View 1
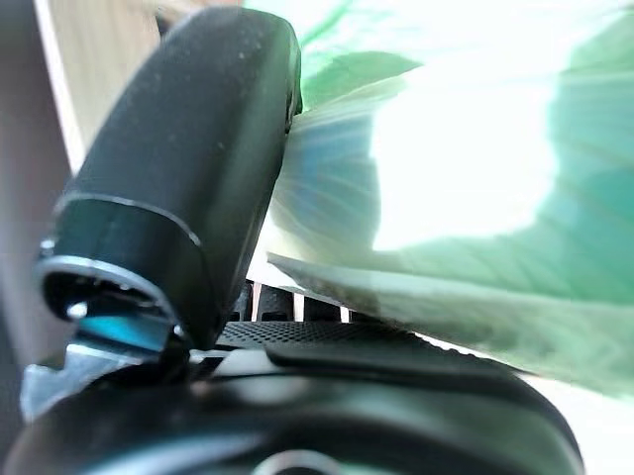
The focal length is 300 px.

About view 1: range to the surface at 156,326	4.8 cm
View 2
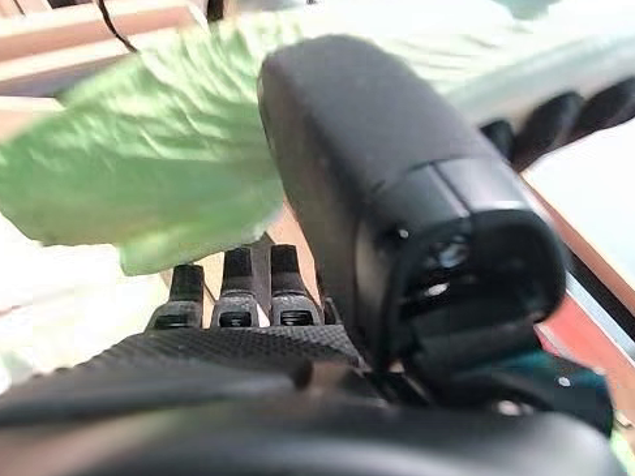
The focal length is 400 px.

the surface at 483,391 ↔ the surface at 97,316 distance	40.5 cm
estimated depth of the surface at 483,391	5.6 cm
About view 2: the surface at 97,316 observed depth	37.9 cm
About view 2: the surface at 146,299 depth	41.9 cm
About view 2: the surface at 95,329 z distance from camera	37.1 cm
